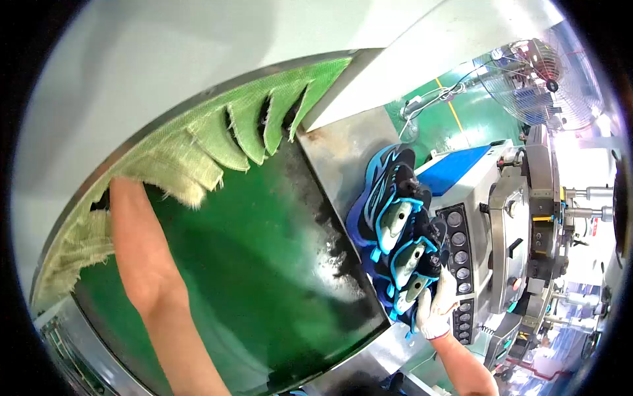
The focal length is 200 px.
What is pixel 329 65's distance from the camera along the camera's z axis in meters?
0.157

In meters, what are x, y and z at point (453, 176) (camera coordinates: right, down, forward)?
(0.557, -0.130, 0.715)

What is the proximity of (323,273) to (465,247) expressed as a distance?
1.762ft

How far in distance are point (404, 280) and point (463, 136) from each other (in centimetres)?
207.4

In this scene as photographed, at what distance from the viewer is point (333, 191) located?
40.1 cm

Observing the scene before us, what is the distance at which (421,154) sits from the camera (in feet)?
4.572

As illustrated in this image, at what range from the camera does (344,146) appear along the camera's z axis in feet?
1.328

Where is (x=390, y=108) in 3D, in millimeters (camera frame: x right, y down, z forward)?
(503, -709, 1270)

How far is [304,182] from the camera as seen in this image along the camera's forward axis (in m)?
0.399

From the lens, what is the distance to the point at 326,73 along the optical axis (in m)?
0.175

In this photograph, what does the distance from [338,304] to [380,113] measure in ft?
1.535

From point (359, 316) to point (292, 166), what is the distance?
398 mm

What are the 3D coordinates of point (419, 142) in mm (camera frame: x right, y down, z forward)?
(755, -492, 1372)

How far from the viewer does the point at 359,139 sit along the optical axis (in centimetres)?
41.7

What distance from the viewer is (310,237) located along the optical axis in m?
0.411

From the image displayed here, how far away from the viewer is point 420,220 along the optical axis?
0.366 metres
